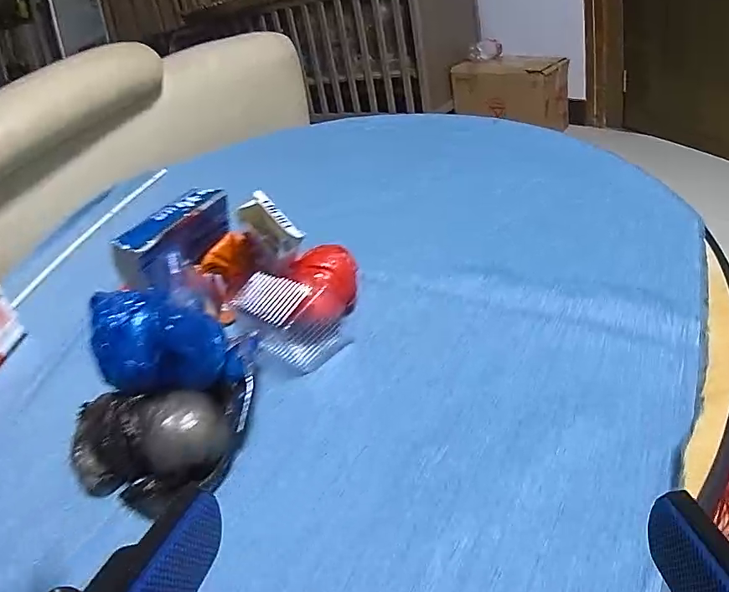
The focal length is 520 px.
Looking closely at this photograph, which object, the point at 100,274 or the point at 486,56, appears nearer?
the point at 100,274

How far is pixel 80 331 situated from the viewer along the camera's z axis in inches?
17.68

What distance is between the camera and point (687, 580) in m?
0.074

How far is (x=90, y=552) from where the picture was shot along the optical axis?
245 millimetres

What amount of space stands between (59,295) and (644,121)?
2564mm

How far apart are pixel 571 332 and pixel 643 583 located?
0.176m

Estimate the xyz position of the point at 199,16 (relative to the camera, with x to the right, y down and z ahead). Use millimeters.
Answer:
(-908, -1477, 2344)

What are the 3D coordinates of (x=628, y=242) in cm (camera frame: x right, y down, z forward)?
(21.8, -4.8, 39.0)

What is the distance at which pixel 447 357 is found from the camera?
1.053 feet

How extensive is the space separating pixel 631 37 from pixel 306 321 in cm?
246.4

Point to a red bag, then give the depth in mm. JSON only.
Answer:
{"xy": [327, 271], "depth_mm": 358}

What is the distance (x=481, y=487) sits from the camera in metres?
0.238

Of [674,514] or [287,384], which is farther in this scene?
[287,384]

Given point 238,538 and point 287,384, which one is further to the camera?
point 287,384

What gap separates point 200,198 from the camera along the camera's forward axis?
1.204ft

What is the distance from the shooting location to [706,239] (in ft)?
1.234

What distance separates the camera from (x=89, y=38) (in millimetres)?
3599

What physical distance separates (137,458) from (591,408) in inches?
10.11
